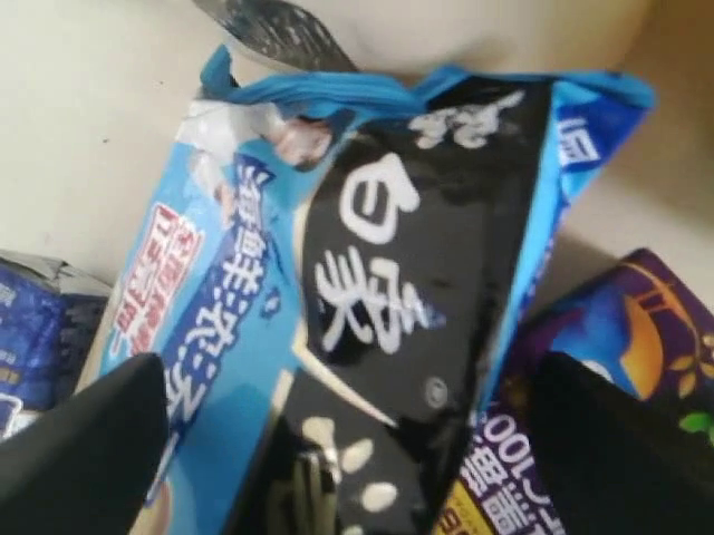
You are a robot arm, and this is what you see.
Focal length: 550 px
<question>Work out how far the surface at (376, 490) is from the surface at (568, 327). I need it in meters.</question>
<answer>0.065 meters</answer>
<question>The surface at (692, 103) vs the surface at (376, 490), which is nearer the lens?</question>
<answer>the surface at (376, 490)</answer>
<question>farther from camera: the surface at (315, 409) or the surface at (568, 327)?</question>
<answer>the surface at (568, 327)</answer>
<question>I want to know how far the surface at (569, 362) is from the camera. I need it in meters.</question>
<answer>0.111 meters</answer>
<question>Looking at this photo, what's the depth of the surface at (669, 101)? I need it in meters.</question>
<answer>0.154 meters</answer>
